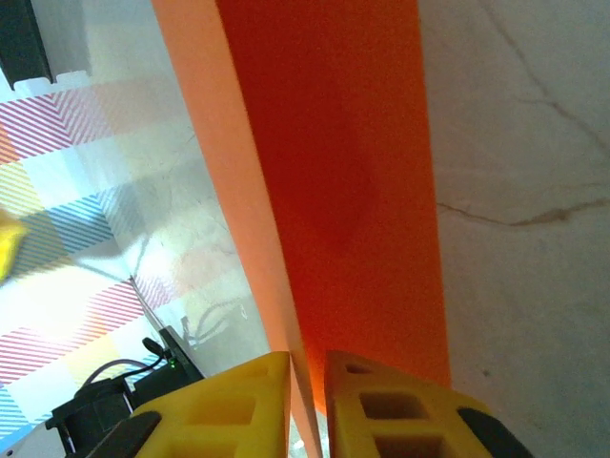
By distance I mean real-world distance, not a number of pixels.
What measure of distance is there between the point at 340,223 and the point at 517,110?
31mm

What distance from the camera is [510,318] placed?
0.211 ft

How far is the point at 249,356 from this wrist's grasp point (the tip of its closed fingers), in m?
0.135

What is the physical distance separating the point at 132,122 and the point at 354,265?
7.78 inches

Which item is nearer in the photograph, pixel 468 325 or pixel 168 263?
pixel 468 325

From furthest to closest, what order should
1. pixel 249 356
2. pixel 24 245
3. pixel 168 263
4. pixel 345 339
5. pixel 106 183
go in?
pixel 24 245, pixel 106 183, pixel 168 263, pixel 249 356, pixel 345 339

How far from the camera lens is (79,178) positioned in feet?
2.122

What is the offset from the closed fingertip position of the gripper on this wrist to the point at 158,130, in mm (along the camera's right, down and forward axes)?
(-71, -84, 90)

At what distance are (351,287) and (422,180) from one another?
0.077 ft

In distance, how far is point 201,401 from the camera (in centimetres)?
7.0

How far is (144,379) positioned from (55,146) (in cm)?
42.2

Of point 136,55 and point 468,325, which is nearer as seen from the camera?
point 468,325

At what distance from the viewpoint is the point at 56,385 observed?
2.224ft

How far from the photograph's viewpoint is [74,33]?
25.0 cm

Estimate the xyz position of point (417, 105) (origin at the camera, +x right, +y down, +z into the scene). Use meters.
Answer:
(0.019, -0.020, 0.060)

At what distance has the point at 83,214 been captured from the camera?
0.658 m

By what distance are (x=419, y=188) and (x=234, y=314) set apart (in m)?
0.160

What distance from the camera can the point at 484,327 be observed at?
0.070m

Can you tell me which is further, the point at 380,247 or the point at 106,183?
the point at 106,183

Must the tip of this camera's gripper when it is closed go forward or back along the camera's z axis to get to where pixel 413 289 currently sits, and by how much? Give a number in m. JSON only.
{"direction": "back", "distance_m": 0.019}

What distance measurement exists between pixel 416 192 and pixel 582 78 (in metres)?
0.028

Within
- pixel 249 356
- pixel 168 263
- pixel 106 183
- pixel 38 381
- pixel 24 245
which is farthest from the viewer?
pixel 38 381

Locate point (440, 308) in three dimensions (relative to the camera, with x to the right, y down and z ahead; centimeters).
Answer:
(2.9, 1.6, 7.6)

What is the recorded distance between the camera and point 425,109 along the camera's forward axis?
0.061 m

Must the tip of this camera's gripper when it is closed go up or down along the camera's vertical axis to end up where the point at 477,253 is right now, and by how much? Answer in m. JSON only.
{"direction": "up", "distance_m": 0.031}

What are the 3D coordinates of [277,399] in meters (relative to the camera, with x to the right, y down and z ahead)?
(-0.004, 0.031, 0.069)

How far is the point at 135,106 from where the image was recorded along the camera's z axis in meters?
0.200
